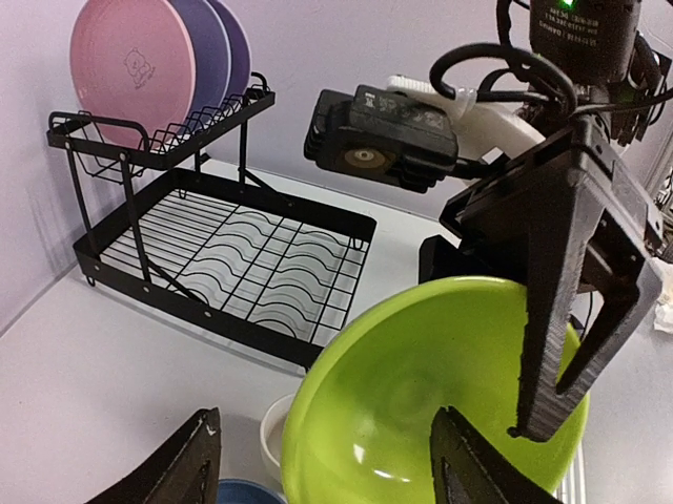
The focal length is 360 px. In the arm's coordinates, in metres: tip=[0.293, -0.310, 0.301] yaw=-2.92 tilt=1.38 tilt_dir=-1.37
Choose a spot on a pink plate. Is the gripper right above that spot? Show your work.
Pink plate: pixel (131, 51)
Where the gripper would land: (316, 457)
Gap right in the picture ~ -0.225 m
Gap up in the picture ~ 0.338 m
Picture right, in the arm's axes = (cos(yaw), sin(yaw)) = (cos(-2.92), sin(-2.92)) = (-0.976, -0.220)
Picture up, in the arm's axes = (-sin(yaw), cos(yaw)) = (0.220, -0.976)
Move = gap right * picture right + gap up * picture up = -0.225 * (-0.976, -0.220) + 0.338 * (0.220, -0.976) = (0.294, -0.280) m
Goal = tip + move = (0.293, -0.310) + (0.294, -0.280) = (0.587, -0.590) m
Distance to move = sqrt(0.294**2 + (-0.280)**2) = 0.406 m
Lined up (within 0.02 m)? 0.406 >= 0.02, so no
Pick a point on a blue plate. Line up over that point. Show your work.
Blue plate: pixel (232, 490)
Where the gripper would land: (316, 457)
Gap right in the picture ~ -0.056 m
Gap up in the picture ~ 0.041 m, ignoring height (the point only appears below the landing spot because of the viewpoint)
Picture right, in the arm's axes = (cos(yaw), sin(yaw)) = (cos(-2.92), sin(-2.92)) = (-0.976, -0.220)
Picture up, in the arm's axes = (-sin(yaw), cos(yaw)) = (0.220, -0.976)
Move = gap right * picture right + gap up * picture up = -0.056 * (-0.976, -0.220) + 0.041 * (0.220, -0.976) = (0.064, -0.028) m
Goal = tip + move = (0.293, -0.310) + (0.064, -0.028) = (0.357, -0.338) m
Distance to move = sqrt(0.064**2 + (-0.028)**2) = 0.070 m
Lined up before the move (within 0.02 m)? 0.070 >= 0.02, so no
